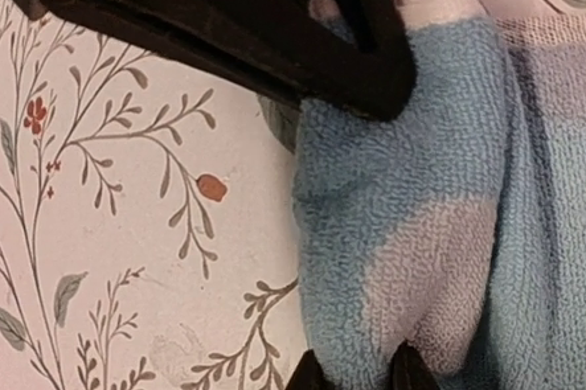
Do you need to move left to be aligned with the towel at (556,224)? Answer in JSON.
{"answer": false}
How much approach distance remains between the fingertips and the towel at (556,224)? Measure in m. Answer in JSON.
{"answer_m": 0.026}
